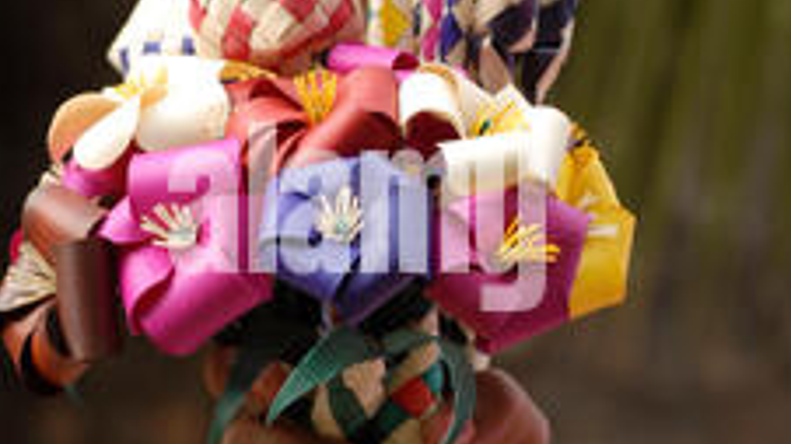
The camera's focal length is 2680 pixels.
Find the distance between the white flower at (145, 113) and the camera. Use mm. Reply in plain English.
The white flower at (145, 113) has a depth from the camera of 787 mm.
